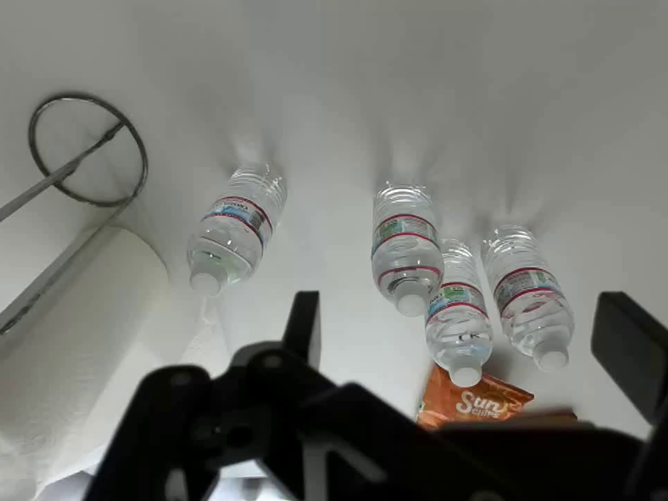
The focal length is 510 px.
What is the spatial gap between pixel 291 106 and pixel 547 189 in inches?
11.40

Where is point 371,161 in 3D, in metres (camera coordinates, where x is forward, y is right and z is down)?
(0.550, 0.041, -0.097)

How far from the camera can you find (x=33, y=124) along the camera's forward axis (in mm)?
563

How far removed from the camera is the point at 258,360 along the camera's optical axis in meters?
0.114

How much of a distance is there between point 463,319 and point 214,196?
0.311m

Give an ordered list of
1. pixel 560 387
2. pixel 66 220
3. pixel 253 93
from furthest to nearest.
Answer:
pixel 560 387 → pixel 66 220 → pixel 253 93

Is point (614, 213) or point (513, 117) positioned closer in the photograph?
point (513, 117)

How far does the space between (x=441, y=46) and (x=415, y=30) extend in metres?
0.029

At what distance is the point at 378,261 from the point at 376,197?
0.448 ft

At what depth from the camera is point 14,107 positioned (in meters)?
0.556

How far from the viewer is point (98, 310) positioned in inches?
20.33

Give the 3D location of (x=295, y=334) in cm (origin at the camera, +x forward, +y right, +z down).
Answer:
(12.9, -1.0, 2.1)

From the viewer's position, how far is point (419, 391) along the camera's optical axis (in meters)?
0.734

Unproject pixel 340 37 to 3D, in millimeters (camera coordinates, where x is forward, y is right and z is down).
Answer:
(486, 7, -202)

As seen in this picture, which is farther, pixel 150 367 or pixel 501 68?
pixel 150 367

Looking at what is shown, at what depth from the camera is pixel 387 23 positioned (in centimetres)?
47.5

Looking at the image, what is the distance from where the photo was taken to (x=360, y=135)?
536 millimetres

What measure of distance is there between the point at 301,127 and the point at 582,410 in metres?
0.568

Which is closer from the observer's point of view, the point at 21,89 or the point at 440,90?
the point at 440,90

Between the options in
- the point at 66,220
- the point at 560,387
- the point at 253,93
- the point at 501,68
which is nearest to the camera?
the point at 501,68

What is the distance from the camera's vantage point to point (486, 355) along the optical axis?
46.0 centimetres

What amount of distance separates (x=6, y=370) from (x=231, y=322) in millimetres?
298

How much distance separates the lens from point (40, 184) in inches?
21.44
